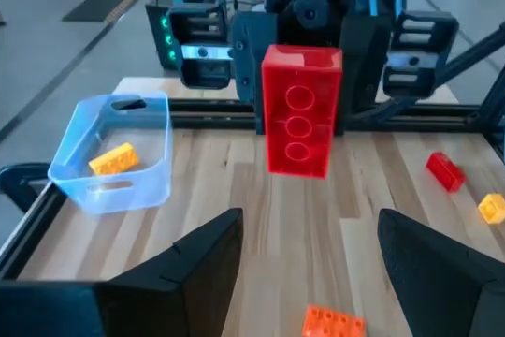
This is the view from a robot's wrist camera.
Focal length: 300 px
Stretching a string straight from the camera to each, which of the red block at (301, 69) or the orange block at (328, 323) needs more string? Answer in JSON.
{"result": "the orange block"}
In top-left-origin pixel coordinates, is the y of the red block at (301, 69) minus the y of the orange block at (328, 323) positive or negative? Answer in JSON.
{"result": "negative"}
